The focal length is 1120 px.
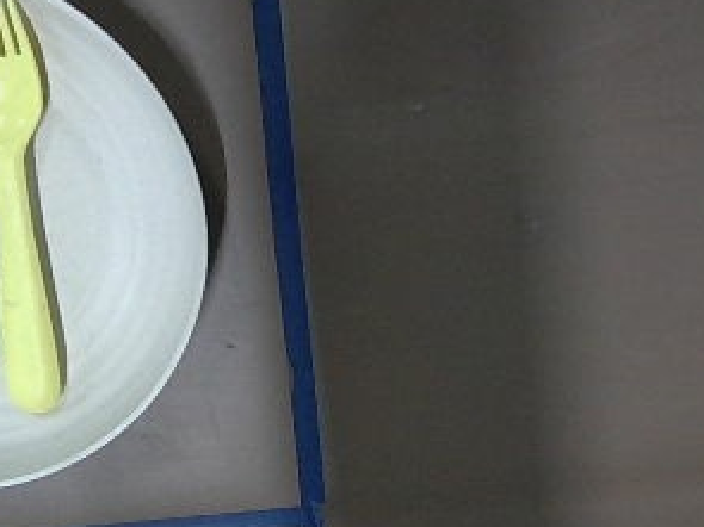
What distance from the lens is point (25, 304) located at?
0.41 m

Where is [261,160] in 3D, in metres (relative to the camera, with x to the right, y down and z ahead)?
(-0.034, -0.038, 0.415)

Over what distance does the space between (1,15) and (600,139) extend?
221mm

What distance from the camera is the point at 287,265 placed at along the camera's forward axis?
0.43 meters

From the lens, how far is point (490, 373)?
0.45 meters

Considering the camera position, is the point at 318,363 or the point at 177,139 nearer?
the point at 177,139

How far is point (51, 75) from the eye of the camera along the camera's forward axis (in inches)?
15.48

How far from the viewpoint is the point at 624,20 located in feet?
1.33

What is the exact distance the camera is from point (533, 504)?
0.47 metres

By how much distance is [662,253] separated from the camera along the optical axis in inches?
17.21

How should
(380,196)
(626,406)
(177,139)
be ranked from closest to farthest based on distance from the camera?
(177,139), (380,196), (626,406)

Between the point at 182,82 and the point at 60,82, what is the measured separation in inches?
1.73

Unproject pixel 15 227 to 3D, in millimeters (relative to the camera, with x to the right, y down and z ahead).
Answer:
(-124, -13, 403)

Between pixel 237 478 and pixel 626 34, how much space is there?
0.23m

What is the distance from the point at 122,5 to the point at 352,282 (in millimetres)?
135

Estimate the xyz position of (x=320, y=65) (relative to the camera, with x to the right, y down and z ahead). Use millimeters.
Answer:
(-11, -72, 404)

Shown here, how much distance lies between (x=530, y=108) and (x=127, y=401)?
0.613ft

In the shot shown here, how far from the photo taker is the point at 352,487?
46.3cm

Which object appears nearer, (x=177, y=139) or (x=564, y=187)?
(x=177, y=139)

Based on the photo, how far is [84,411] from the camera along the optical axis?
1.424ft

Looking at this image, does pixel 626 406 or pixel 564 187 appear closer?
pixel 564 187

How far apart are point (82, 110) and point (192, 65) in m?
0.04

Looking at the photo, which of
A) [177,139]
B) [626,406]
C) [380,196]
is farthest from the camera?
[626,406]
